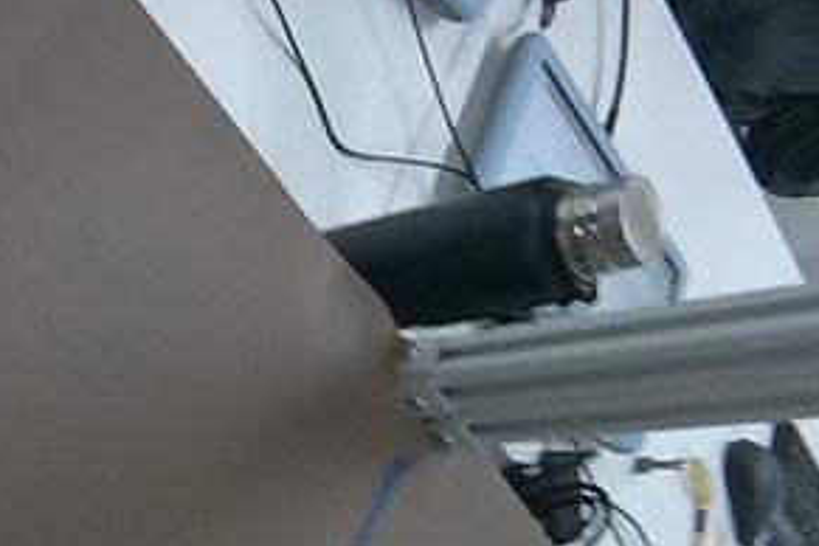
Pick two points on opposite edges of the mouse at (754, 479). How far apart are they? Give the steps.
Physical size: about 9.8 cm
Endpoints: (754, 443), (754, 544)
Apparent size = 544 - 443 = 101 px
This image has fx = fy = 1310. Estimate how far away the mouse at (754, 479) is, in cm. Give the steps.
Depth = focal length * physical size / apparent size = 1310 * 9.8 / 101 = 127.1 cm
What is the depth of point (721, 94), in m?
1.559
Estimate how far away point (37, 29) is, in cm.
53.4
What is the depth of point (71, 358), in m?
0.529
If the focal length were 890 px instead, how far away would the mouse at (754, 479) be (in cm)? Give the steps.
Depth = focal length * physical size / apparent size = 890 * 9.8 / 101 = 86.4 cm
